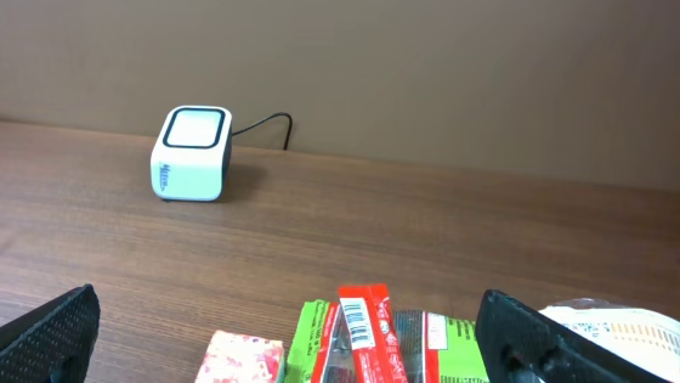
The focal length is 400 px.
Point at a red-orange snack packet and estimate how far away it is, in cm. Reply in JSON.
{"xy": [366, 303], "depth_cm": 25.9}
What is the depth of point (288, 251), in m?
0.41
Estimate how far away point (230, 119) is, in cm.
53.1
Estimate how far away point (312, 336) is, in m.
0.30
